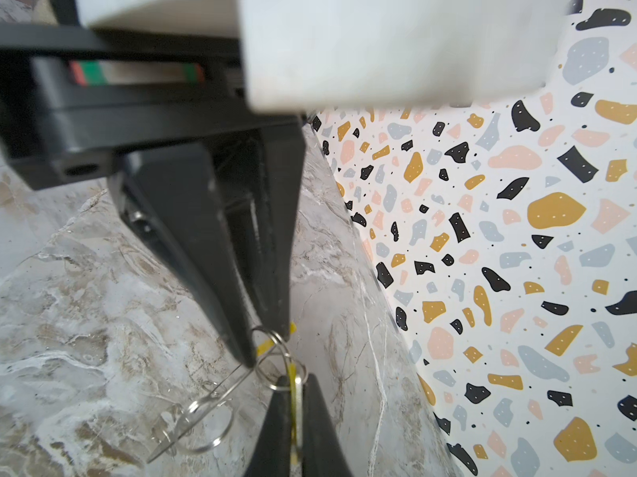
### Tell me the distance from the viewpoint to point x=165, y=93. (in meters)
That's 0.068 m.

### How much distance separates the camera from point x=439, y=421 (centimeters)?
Approximately 56.6 cm.

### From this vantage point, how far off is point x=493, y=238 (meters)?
Roughly 0.520 m from the viewpoint.

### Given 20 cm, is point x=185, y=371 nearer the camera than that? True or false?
false

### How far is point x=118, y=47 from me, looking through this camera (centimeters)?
Roughly 6.2 cm.

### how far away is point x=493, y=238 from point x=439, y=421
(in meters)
0.356 m or so.

